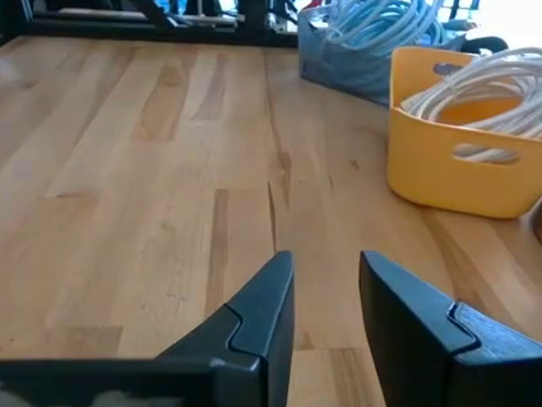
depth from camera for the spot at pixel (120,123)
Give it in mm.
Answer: 433 millimetres
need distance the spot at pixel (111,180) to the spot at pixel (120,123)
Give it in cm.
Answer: 10.7 centimetres
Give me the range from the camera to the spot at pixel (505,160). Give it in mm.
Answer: 292 millimetres
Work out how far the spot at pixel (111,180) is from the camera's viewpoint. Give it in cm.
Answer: 34.9 centimetres
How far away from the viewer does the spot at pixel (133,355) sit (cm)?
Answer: 22.0 centimetres
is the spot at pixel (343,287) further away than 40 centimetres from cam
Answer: no
